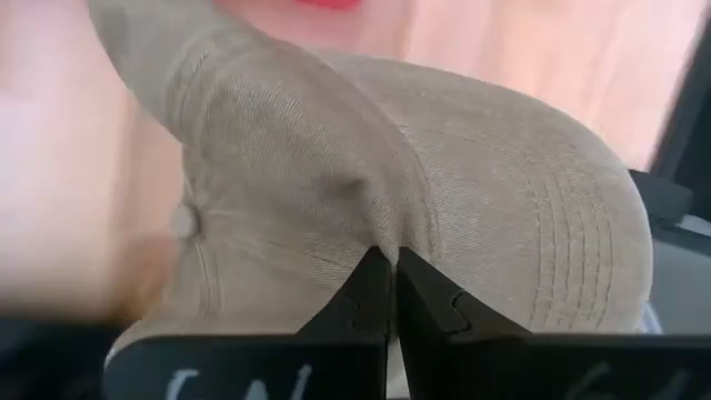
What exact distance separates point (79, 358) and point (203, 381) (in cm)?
22.6

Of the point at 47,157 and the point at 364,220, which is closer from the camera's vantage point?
the point at 364,220

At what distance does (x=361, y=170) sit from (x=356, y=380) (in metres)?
0.072

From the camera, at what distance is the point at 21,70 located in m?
0.171

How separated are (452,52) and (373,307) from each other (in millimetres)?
190

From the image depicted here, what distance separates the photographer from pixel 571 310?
0.124m

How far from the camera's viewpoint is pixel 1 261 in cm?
18.4

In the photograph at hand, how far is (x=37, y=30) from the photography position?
0.553 ft

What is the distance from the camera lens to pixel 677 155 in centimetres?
26.6

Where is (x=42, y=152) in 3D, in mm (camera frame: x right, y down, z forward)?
(-159, -26, 179)

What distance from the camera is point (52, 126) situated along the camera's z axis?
0.178 metres

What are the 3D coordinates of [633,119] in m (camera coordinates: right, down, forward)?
(0.195, -0.060, 0.252)

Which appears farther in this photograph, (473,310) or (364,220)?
(364,220)

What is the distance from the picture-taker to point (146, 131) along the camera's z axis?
0.612ft

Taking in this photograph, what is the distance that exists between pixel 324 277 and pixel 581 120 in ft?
0.730

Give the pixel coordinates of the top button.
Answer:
(182, 222)

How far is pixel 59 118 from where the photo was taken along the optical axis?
0.177m

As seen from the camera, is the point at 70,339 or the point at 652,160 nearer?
the point at 70,339
